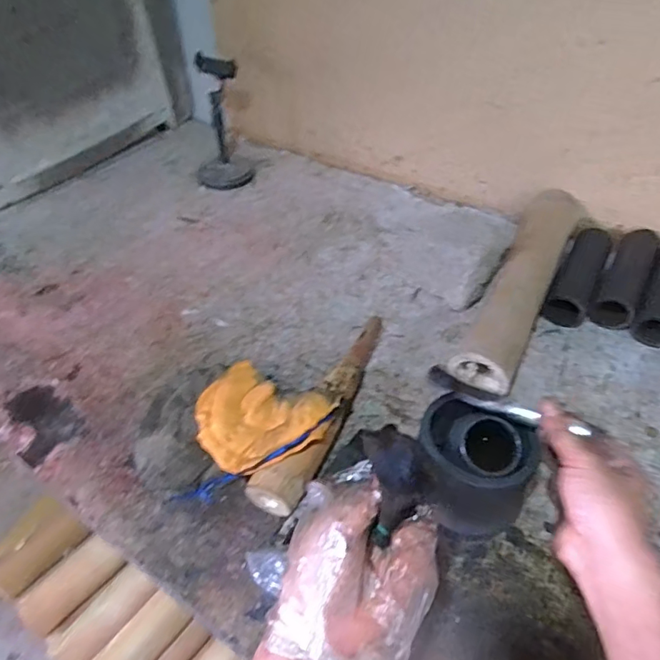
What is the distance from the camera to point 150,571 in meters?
0.474

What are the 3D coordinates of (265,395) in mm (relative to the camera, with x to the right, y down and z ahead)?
(-71, 72, 560)

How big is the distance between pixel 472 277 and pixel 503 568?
352 mm

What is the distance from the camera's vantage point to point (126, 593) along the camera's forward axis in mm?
832

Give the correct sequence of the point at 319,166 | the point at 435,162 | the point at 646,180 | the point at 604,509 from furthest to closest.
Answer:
1. the point at 319,166
2. the point at 435,162
3. the point at 646,180
4. the point at 604,509

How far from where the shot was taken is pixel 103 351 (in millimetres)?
669

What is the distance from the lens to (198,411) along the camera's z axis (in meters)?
0.563

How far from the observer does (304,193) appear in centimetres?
93.9

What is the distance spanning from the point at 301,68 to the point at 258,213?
0.934 feet

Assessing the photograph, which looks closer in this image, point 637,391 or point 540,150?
point 637,391

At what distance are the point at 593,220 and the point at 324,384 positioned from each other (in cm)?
51.7

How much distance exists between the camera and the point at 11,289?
738 millimetres

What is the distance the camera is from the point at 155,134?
1.068 m

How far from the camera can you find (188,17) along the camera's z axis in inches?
40.46

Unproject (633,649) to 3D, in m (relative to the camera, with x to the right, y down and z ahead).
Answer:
(0.186, 0.195, 0.310)

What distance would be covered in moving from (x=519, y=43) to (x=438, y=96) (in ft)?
0.491

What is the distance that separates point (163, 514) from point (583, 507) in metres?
0.382

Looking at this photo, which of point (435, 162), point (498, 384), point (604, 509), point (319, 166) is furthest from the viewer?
point (319, 166)

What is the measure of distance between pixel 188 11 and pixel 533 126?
72.9 cm

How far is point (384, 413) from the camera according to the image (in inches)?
23.32

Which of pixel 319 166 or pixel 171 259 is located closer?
pixel 171 259

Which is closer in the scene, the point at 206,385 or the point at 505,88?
the point at 206,385

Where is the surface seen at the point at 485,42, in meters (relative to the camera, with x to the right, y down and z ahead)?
(0.230, -0.426, 0.753)
